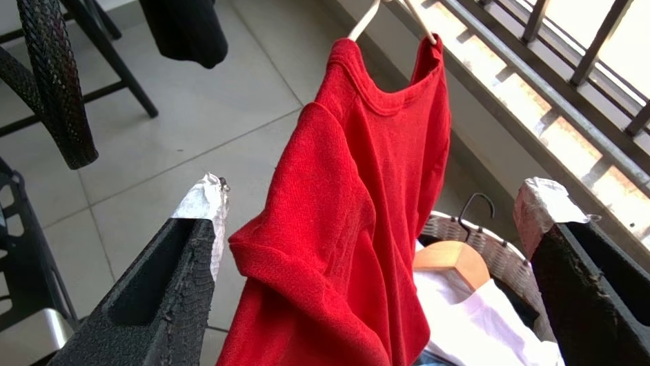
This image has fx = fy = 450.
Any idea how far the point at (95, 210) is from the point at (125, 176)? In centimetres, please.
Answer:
11.5 centimetres
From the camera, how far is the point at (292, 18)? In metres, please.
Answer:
1.476 metres
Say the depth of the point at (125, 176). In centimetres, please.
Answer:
119.7 centimetres
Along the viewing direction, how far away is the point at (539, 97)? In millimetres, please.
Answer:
852 millimetres
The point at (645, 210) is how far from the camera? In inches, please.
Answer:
28.0 inches
